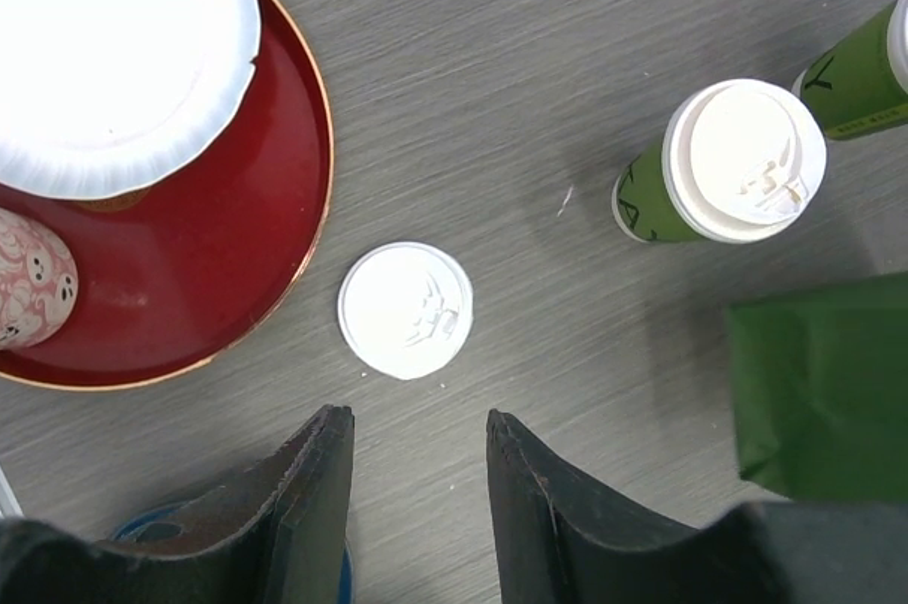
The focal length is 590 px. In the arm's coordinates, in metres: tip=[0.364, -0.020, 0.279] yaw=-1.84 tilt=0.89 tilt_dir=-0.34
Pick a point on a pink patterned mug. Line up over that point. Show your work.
Pink patterned mug: pixel (12, 266)
Going straight down, the gripper lands at: (386, 376)
Offset right in the picture ≈ -0.198 m
Offset up in the picture ≈ 0.060 m
Picture right, in the arm's axes = (cos(yaw), sin(yaw)) = (cos(-1.84), sin(-1.84)) = (-0.266, -0.964)
Picture up, in the arm's axes = (-sin(yaw), cos(yaw)) = (0.964, -0.266)
Move = offset right × picture right + offset up × picture up = -0.198 × (-0.266, -0.964) + 0.060 × (0.964, -0.266) = (0.111, 0.175) m
Goal = tip + move = (0.364, -0.020) + (0.111, 0.175) = (0.475, 0.155) m
Distance to move = √(0.111² + 0.175²) = 0.207 m
Already lined up (within 0.02 m)? 0.207 ≥ 0.02, so no
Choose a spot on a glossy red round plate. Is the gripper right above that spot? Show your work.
Glossy red round plate: pixel (184, 268)
Going straight down, the gripper lands at: (386, 376)
Offset right in the picture ≈ -0.134 m
Offset up in the picture ≈ 0.072 m
Picture right, in the arm's axes = (cos(yaw), sin(yaw)) = (cos(-1.84), sin(-1.84)) = (-0.266, -0.964)
Picture up, in the arm's axes = (-sin(yaw), cos(yaw)) = (0.964, -0.266)
Move = offset right × picture right + offset up × picture up = -0.134 × (-0.266, -0.964) + 0.072 × (0.964, -0.266) = (0.105, 0.110) m
Goal = tip + move = (0.364, -0.020) + (0.105, 0.110) = (0.469, 0.090) m
Distance to move = √(0.105² + 0.110²) = 0.152 m
Lined up (within 0.02 m)? 0.152 ≥ 0.02, so no
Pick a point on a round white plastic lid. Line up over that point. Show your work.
Round white plastic lid: pixel (407, 293)
Going straight down, the gripper lands at: (386, 376)
Offset right in the picture ≈ 0.014 m
Offset up in the picture ≈ 0.055 m
Picture right, in the arm's axes = (cos(yaw), sin(yaw)) = (cos(-1.84), sin(-1.84)) = (-0.266, -0.964)
Picture up, in the arm's axes = (-sin(yaw), cos(yaw)) = (0.964, -0.266)
Move = offset right × picture right + offset up × picture up = 0.014 × (-0.266, -0.964) + 0.055 × (0.964, -0.266) = (0.049, -0.028) m
Goal = tip + move = (0.364, -0.020) + (0.049, -0.028) = (0.413, -0.048) m
Distance to move = √(0.049² + (-0.028)²) = 0.056 m
Already lined up (within 0.02 m)? 0.056 ≥ 0.02, so no
